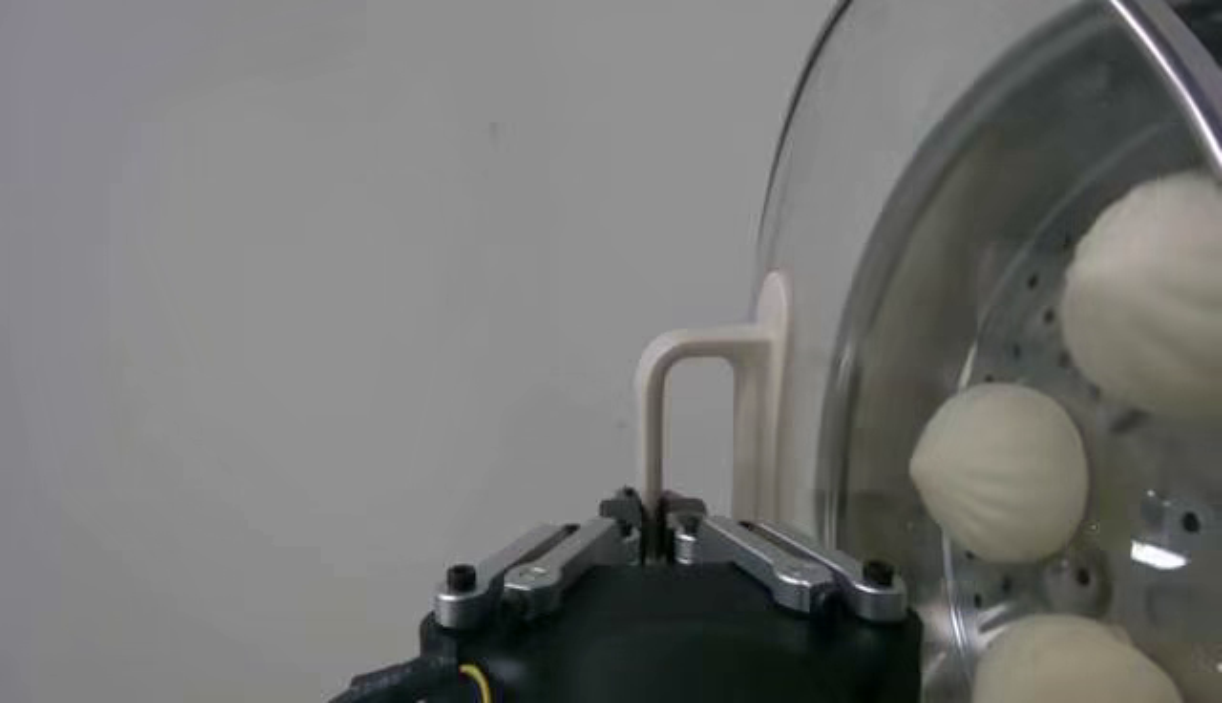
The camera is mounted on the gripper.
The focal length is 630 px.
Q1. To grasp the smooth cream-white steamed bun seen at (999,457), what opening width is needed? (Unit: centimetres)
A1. Approximately 6.6 centimetres.

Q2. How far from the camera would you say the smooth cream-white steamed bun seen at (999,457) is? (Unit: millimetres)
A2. Looks like 257 millimetres.

